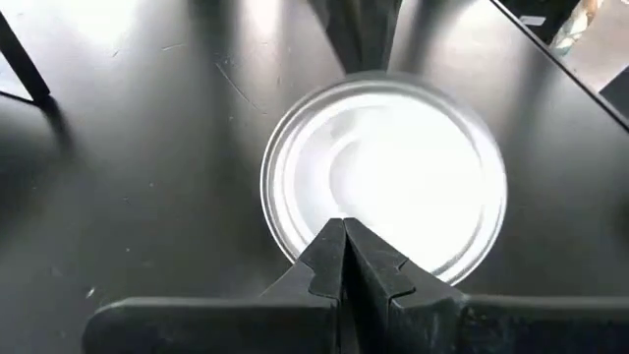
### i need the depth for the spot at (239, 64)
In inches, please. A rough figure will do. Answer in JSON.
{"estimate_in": 8}

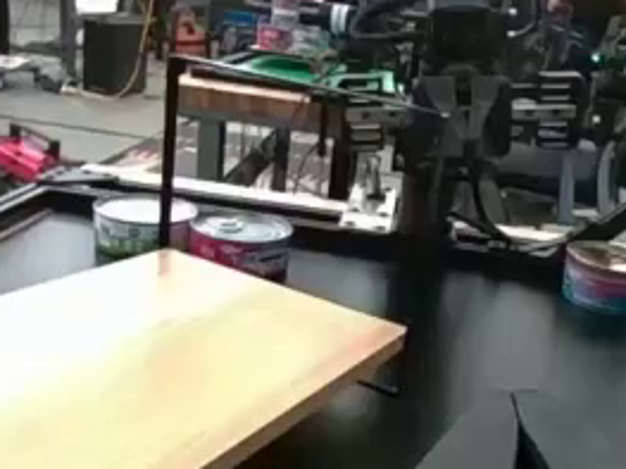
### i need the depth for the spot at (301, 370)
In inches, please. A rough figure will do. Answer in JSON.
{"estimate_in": 17}

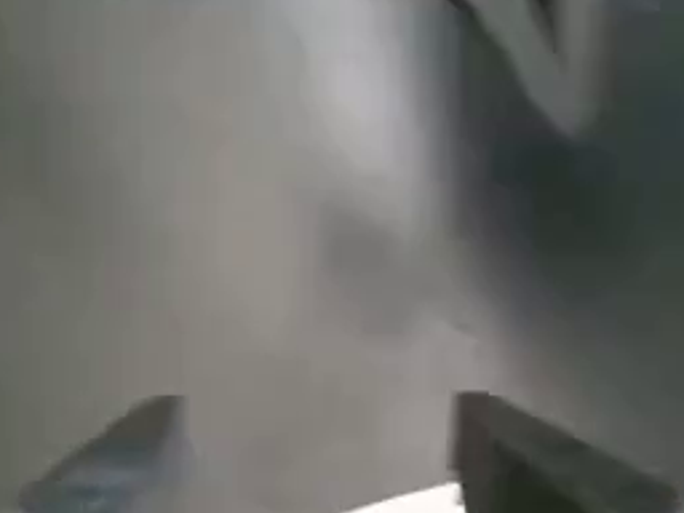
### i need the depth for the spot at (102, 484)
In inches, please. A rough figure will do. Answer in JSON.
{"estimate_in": 3}

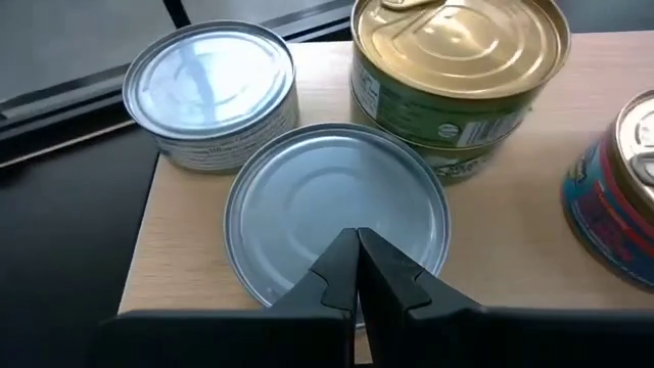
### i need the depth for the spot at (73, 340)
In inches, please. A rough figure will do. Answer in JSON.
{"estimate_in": 6}

